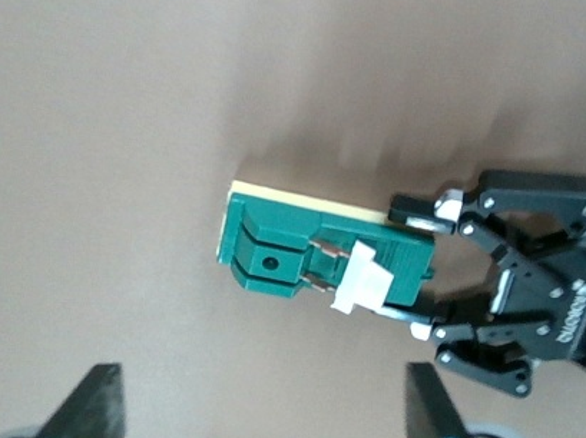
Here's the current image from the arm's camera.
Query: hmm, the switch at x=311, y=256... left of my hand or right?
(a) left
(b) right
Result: b
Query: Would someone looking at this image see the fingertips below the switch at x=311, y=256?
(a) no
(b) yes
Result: b
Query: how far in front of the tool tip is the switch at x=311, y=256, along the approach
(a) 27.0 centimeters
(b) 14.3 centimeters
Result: b
